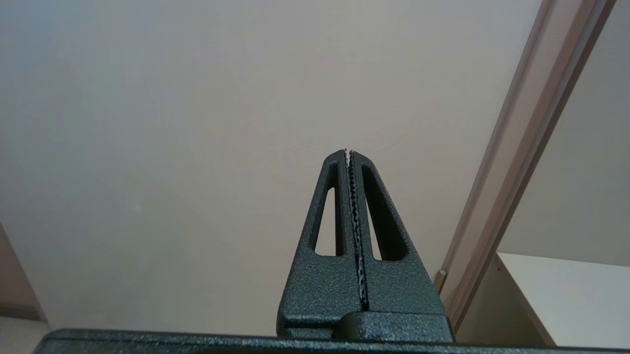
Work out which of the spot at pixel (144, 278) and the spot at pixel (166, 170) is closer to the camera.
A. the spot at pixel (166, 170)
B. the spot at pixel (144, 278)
A. the spot at pixel (166, 170)

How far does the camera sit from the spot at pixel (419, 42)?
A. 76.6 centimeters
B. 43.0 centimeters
B. 43.0 centimeters

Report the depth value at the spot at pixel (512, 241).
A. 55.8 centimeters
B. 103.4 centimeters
A. 55.8 centimeters

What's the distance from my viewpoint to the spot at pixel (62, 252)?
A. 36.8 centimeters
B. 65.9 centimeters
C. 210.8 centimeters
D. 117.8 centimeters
B. 65.9 centimeters

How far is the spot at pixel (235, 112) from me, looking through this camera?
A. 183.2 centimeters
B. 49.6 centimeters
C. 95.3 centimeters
B. 49.6 centimeters

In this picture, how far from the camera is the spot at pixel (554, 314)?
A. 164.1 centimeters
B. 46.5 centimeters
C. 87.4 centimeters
B. 46.5 centimeters

